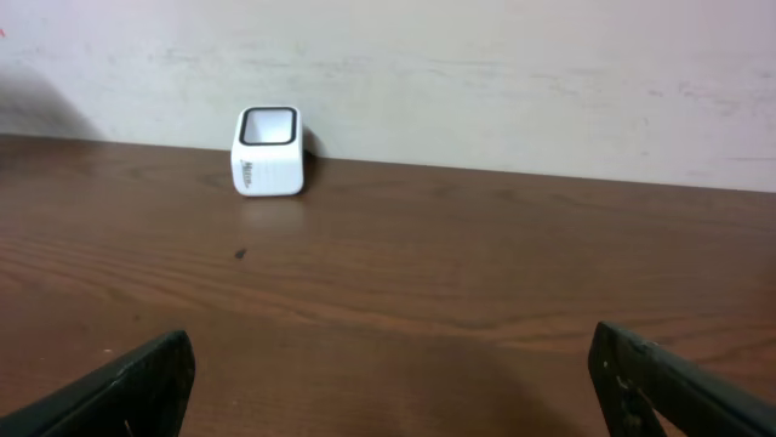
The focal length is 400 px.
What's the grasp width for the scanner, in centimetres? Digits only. 8.8
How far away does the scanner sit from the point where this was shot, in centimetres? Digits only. 47.9
